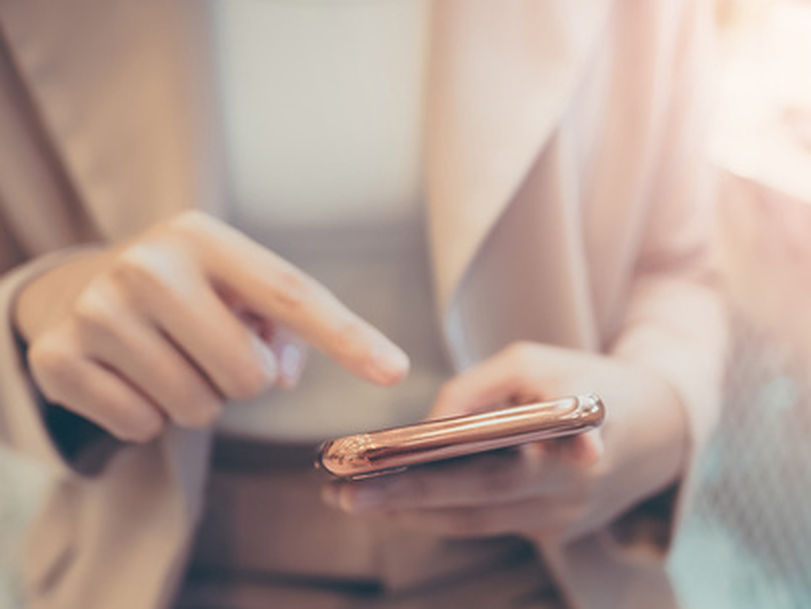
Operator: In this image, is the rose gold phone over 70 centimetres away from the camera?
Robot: no
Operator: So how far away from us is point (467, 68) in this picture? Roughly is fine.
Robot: Approximately 50 centimetres.
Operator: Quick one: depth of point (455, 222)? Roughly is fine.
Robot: Roughly 52 centimetres.
